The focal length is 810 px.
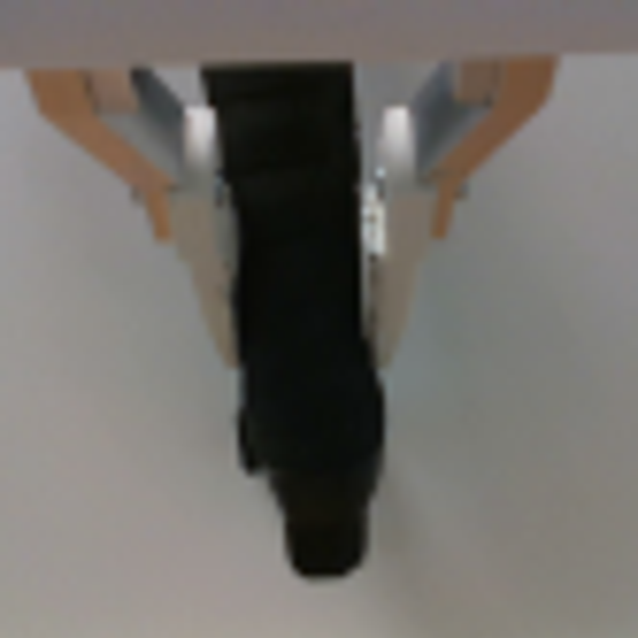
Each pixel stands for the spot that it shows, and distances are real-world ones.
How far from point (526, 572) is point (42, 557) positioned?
0.18 m

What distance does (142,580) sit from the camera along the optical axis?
0.31m

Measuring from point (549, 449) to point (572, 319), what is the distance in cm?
5.2

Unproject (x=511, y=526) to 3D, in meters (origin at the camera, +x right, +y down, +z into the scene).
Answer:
(0.074, 0.080, 0.309)

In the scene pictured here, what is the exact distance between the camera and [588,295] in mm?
318

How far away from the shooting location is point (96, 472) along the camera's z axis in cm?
31.1

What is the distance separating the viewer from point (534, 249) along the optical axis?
1.037 feet

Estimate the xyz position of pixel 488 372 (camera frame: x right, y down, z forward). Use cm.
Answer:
(6.5, 2.1, 31.1)

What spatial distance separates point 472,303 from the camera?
0.31m

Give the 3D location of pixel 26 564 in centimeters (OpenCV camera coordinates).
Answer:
(-11.0, 9.3, 31.0)

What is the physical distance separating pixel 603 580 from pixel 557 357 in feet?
0.29

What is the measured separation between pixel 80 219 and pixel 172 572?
0.459 feet

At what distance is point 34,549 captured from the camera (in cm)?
31.1

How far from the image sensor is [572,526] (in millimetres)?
312

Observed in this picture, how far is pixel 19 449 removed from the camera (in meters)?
0.31

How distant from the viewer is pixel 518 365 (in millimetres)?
312

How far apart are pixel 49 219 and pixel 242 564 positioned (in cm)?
15.2

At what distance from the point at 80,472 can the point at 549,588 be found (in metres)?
0.18
